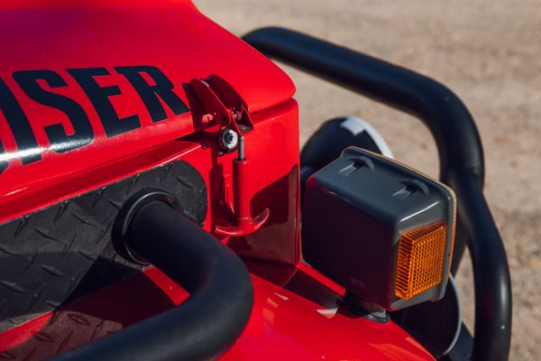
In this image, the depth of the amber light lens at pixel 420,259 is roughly 85.9 centimetres.
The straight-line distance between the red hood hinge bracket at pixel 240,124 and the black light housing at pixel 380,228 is 16.3 centimetres.
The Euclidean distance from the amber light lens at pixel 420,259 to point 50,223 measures 29.2 centimetres.
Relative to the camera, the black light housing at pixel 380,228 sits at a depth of 84.8 centimetres.
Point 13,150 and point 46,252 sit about 8.2 centimetres from each other.
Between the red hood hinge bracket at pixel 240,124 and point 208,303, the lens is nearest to point 208,303.
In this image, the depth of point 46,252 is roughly 82.8 centimetres.
